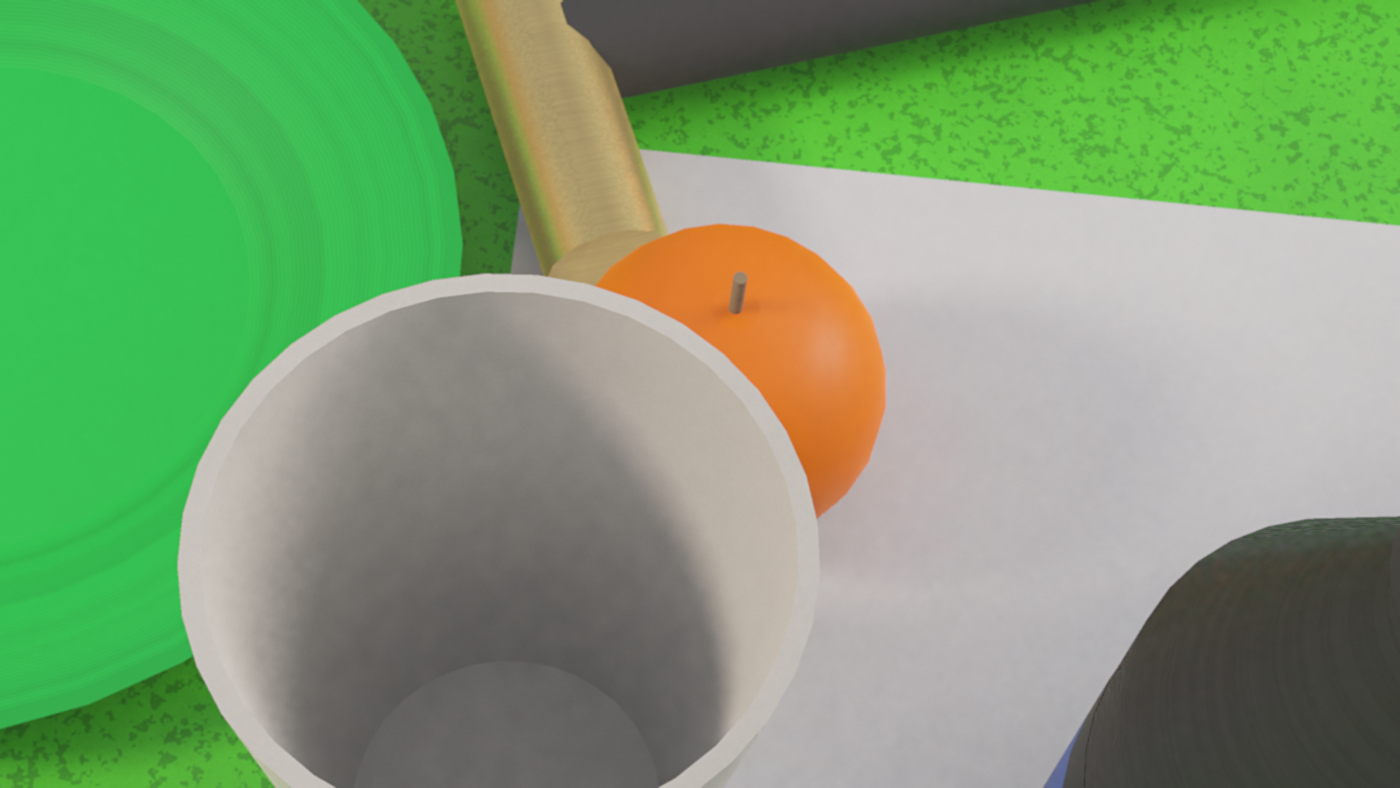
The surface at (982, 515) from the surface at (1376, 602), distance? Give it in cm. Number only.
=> 20.1
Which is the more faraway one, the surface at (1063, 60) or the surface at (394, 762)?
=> surface at (1063, 60)
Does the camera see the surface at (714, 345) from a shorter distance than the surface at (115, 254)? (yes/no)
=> yes
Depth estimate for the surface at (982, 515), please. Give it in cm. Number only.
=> 43.8
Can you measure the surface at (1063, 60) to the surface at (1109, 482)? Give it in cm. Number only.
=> 10.7
